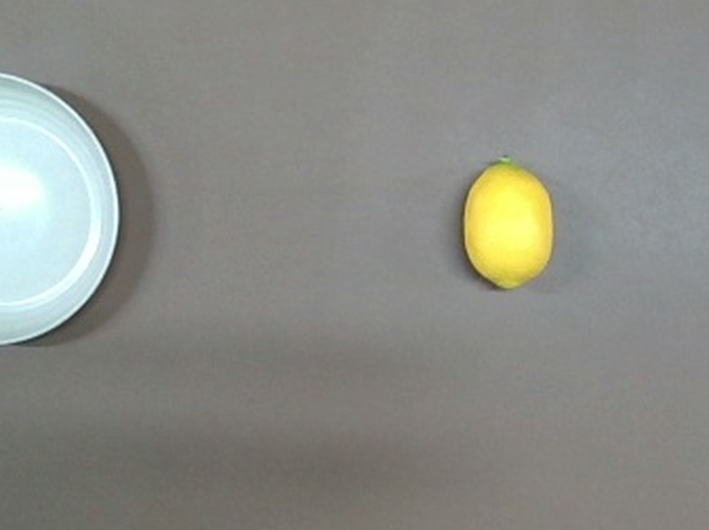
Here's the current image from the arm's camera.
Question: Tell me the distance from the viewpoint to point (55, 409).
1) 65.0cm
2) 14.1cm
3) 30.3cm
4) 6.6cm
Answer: 1

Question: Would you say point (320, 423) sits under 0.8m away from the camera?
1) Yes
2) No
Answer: 1

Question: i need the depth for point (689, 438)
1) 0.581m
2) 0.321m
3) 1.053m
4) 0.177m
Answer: 1

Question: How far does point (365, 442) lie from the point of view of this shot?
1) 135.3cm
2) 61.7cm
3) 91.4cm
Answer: 2

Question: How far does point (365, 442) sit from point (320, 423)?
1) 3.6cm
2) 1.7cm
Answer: 1

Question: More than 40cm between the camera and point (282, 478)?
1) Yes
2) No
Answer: 1

